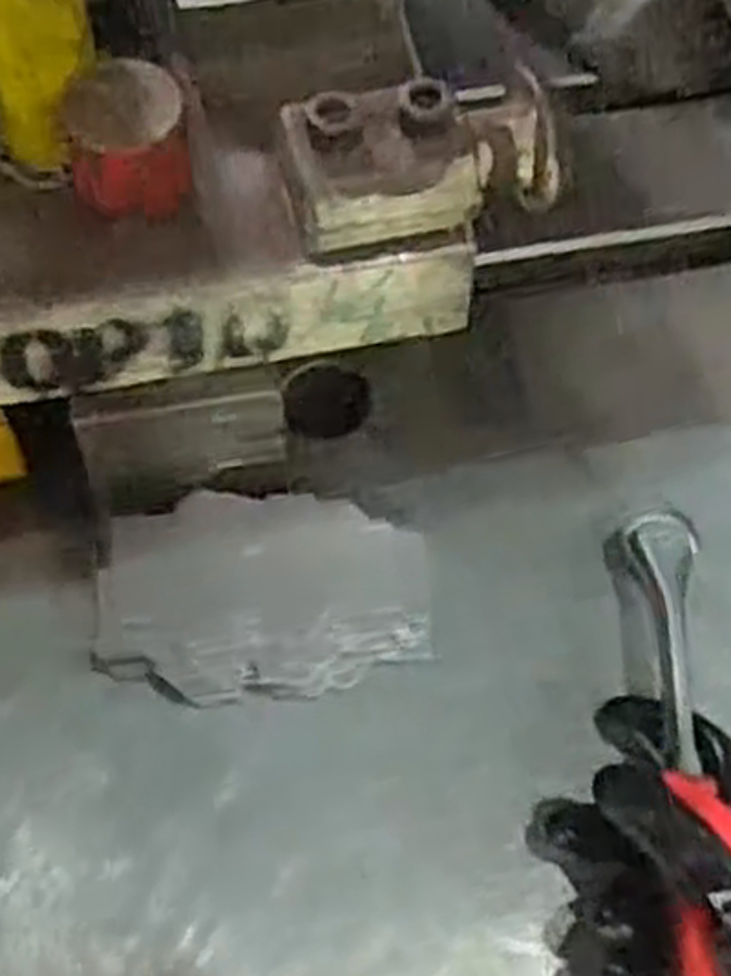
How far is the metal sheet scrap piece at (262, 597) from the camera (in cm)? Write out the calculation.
Edge pixels: (94, 597), (431, 597)
Real span ≈ 12.7 cm
Span in pixels = 431 - 94 = 337 px
Focal length ≈ 1360 px
Distance from the camera = focal length * real span / span in pixels = 1360 * 12.7 / 337 = 51.3 cm
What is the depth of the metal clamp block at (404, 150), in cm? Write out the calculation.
Edge pixels: (284, 181), (560, 133)
Real span ≈ 9.1 cm
Span in pixels = sqrt((560 - 284)^2 + (181 - 133)^2) = 280 px
Distance from the camera = focal length * real span / span in pixels = 1360 * 9.1 / 280 = 44.2 cm
